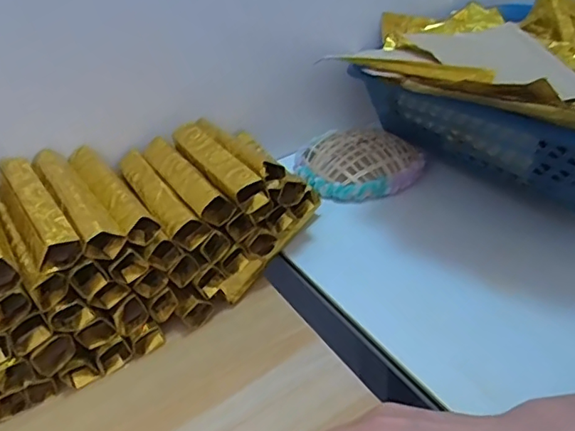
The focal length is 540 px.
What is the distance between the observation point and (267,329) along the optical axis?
15.81 inches

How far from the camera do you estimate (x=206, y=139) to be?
17.73 inches

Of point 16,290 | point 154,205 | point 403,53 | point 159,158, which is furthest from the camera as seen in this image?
point 403,53

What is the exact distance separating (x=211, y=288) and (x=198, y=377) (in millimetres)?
69

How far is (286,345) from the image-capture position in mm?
386

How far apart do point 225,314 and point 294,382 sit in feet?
0.279

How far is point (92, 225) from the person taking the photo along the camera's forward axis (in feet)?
1.141

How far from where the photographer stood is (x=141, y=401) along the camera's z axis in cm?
35.4

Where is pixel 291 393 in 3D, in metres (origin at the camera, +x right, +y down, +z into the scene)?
(0.003, 0.116, 0.351)

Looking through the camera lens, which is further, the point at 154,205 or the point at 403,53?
the point at 403,53

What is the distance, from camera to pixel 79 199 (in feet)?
1.234

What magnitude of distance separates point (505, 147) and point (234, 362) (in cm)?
26.4

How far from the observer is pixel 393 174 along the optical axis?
1.647ft

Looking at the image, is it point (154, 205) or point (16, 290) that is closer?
point (16, 290)

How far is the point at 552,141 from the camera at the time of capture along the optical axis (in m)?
0.365

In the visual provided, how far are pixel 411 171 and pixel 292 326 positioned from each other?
201 millimetres

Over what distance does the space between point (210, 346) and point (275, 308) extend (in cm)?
5.8

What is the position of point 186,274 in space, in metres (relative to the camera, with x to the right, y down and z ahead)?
(-0.073, 0.043, 0.399)

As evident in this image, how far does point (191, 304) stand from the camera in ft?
1.320

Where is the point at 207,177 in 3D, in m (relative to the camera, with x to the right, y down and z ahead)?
(-0.061, -0.029, 0.421)

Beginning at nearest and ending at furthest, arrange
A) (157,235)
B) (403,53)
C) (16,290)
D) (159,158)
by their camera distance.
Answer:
(16,290), (157,235), (159,158), (403,53)

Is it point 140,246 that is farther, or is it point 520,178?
point 520,178

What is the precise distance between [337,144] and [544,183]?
0.198 meters
